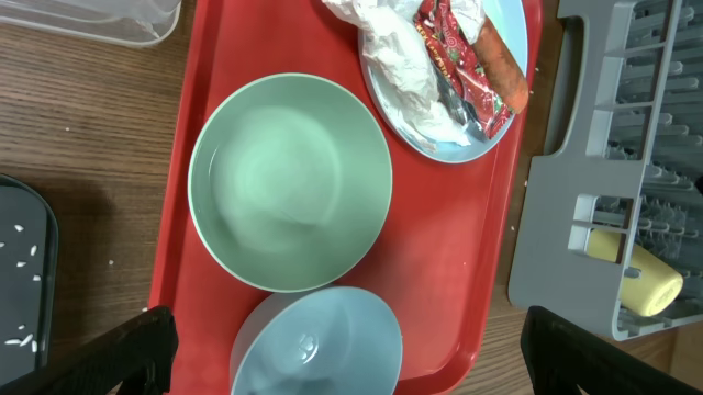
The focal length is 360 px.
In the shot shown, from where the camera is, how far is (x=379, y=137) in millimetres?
218

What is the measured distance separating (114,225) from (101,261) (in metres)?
0.021

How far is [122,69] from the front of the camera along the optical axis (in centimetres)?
18.6

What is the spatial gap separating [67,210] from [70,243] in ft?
0.057

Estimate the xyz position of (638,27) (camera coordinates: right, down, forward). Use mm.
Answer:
(265, -158, 326)

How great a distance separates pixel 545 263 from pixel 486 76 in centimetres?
20.9

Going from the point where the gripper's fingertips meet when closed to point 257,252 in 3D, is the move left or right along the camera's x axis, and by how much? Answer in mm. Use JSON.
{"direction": "left", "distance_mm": 57}

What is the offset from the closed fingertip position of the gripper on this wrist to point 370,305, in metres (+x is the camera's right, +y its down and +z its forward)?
(0.014, 0.039, 0.148)

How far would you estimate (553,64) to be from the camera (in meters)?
0.387

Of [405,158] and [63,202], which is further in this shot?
[405,158]

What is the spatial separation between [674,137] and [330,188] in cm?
48.1

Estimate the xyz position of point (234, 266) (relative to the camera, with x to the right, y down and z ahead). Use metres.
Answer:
(-0.061, 0.035, 0.185)

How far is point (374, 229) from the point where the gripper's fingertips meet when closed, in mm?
132

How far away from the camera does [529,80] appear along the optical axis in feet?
1.145

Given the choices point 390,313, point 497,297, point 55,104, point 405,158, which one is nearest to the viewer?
point 55,104

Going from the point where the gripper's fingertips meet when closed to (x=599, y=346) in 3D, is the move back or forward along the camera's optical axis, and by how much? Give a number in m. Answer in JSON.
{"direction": "back", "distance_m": 0.025}

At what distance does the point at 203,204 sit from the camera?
0.622 feet

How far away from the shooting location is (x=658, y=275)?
1.161ft

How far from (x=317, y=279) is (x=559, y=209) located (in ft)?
0.930

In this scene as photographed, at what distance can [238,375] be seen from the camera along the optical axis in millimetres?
194

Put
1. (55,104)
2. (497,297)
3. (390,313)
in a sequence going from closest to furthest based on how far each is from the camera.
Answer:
(55,104)
(390,313)
(497,297)

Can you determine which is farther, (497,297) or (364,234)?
(497,297)

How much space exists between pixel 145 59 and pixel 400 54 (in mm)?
144

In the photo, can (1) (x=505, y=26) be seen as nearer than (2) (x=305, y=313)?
No

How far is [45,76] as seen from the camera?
6.70 inches

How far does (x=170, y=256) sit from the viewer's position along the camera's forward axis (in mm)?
199

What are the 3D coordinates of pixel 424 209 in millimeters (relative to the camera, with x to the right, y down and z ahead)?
(63, 9, 309)
